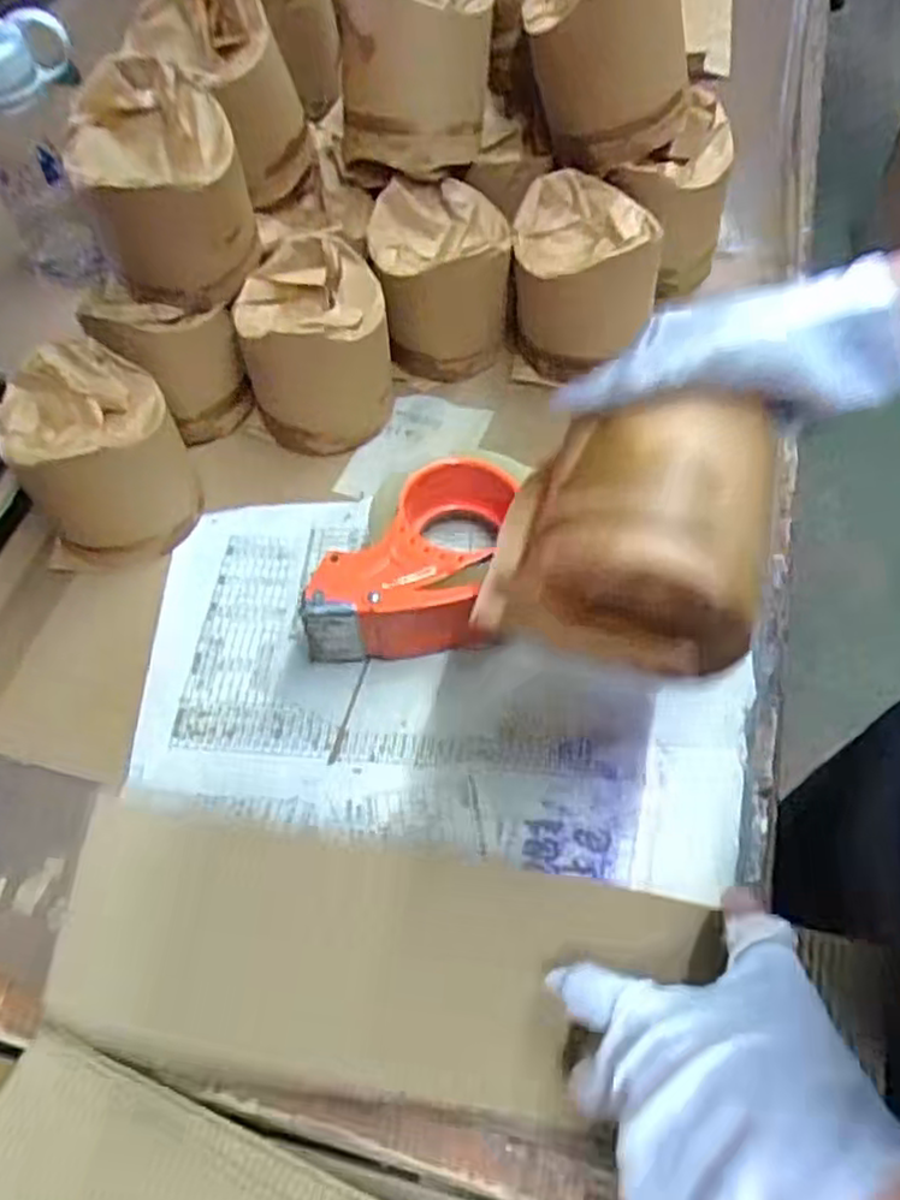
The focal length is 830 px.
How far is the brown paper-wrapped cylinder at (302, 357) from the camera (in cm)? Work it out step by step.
Edge pixels: (312, 233), (312, 456)
Real size ≈ 16.2 cm
Apparent size = 456 − 233 = 223 px
Distance from the camera = focal length × real size ÷ apparent size = 830 × 16.2 ÷ 223 = 60.3 cm
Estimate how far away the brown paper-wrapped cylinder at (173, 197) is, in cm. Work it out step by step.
Edge pixels: (121, 51), (195, 312)
Real size ≈ 17.7 cm
Apparent size = √((195 − 121)² + (312 − 51)²) = 271 px
Distance from the camera = focal length × real size ÷ apparent size = 830 × 17.7 ÷ 271 = 54.2 cm
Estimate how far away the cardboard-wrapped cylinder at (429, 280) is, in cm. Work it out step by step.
Edge pixels: (447, 178), (447, 382)
Real size ≈ 15.6 cm
Apparent size = 382 − 178 = 204 px
Distance from the camera = focal length × real size ÷ apparent size = 830 × 15.6 ÷ 204 = 63.5 cm
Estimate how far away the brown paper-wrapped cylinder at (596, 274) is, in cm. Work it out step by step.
Edge pixels: (569, 169), (569, 379)
Real size ≈ 15.7 cm
Apparent size = 379 − 169 = 210 px
Distance from the camera = focal length × real size ÷ apparent size = 830 × 15.7 ÷ 210 = 62.1 cm
